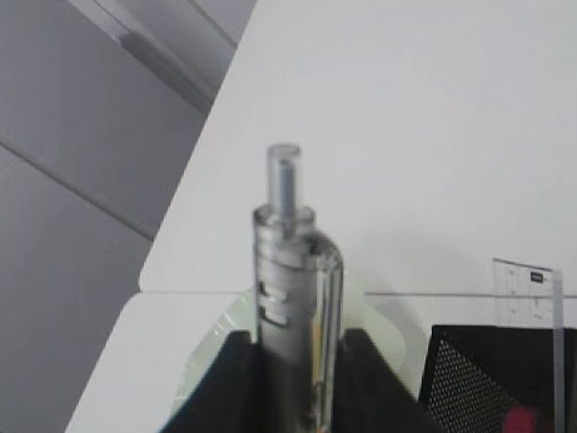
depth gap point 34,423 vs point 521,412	77.2 centimetres
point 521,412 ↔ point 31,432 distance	99.9 centimetres
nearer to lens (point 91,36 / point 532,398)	point 532,398
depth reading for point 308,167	64.6 centimetres
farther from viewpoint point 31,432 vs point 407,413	point 31,432
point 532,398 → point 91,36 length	117.2 centimetres
